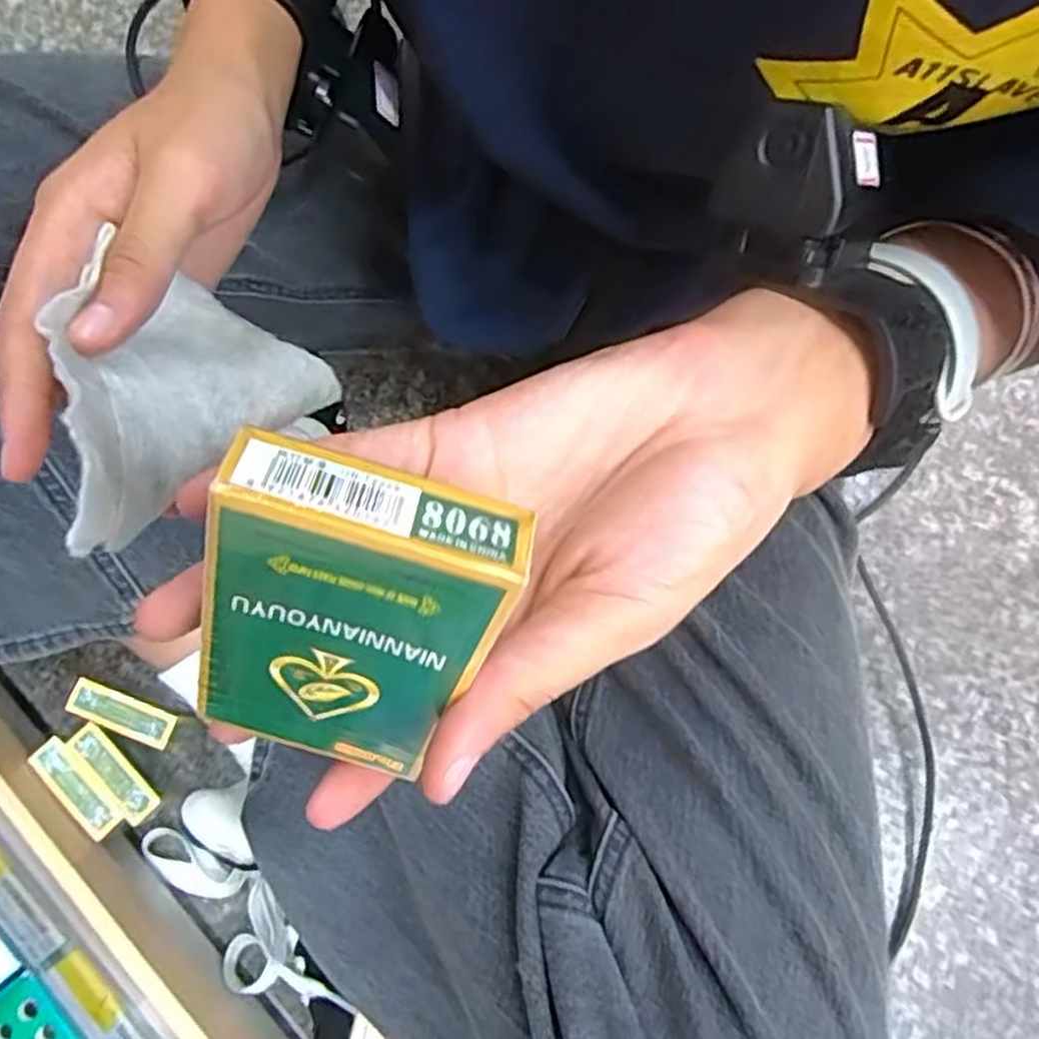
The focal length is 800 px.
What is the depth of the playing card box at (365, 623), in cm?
17.7
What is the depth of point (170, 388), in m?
0.240
